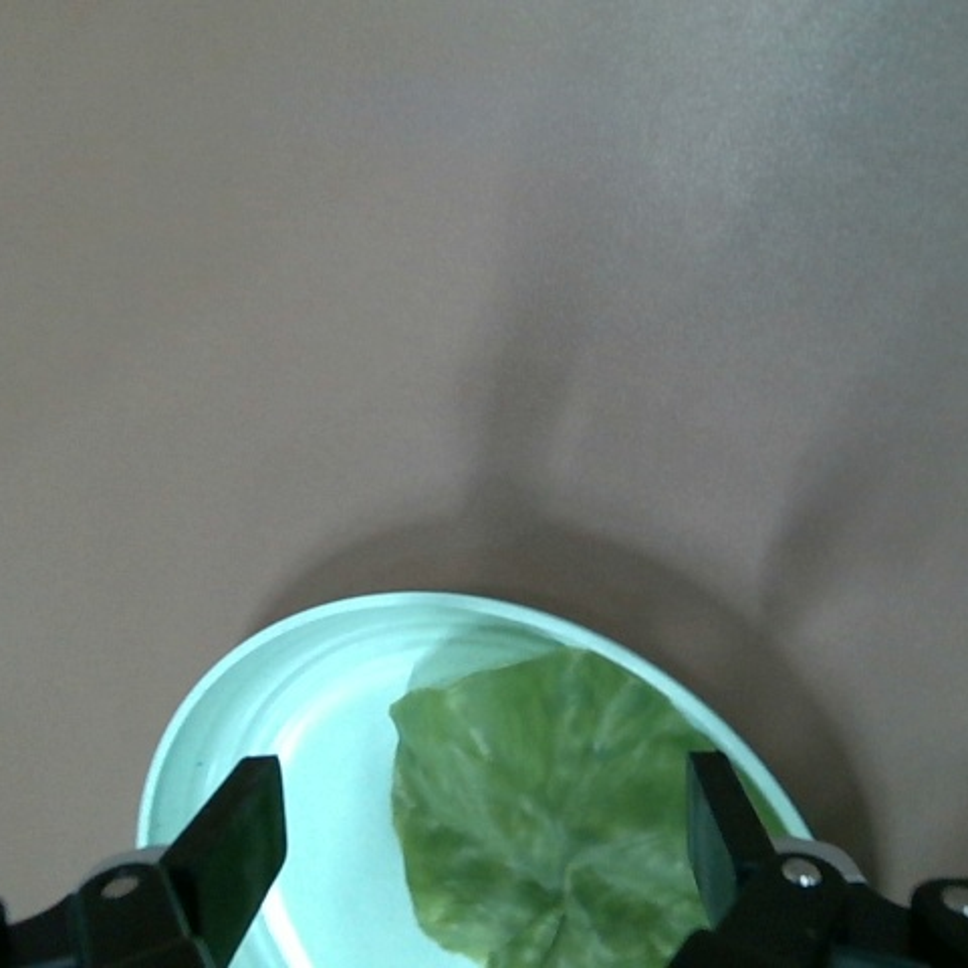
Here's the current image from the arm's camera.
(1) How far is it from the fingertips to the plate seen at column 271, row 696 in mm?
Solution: 79 millimetres
